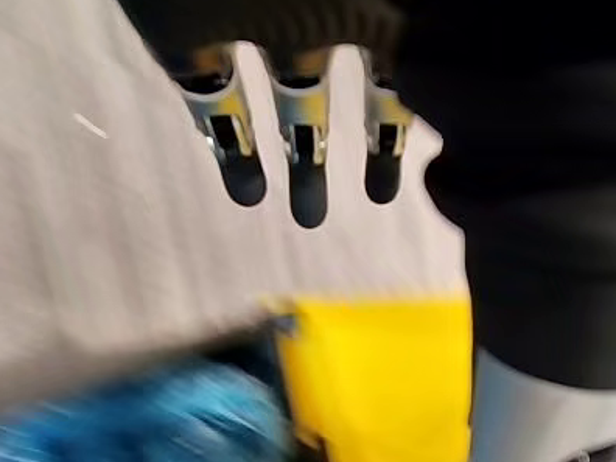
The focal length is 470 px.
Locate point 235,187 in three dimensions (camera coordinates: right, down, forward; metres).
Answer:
(-0.026, -0.016, 0.182)

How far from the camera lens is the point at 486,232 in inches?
2.36

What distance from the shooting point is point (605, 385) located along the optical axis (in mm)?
60

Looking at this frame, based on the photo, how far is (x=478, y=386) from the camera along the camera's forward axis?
0.086 m

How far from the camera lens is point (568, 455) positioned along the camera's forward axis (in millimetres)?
77

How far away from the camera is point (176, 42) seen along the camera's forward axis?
8.4cm

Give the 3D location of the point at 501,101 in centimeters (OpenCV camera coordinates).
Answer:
(2.2, -1.4, 5.3)

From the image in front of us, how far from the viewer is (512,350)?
0.218ft

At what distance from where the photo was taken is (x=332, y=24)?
72mm

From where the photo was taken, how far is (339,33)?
73 millimetres

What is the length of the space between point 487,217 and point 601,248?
0.045 feet

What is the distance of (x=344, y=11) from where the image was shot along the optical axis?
0.069 metres

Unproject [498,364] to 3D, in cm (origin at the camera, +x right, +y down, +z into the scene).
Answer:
(3.2, 2.3, 7.5)

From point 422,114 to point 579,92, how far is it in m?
0.022
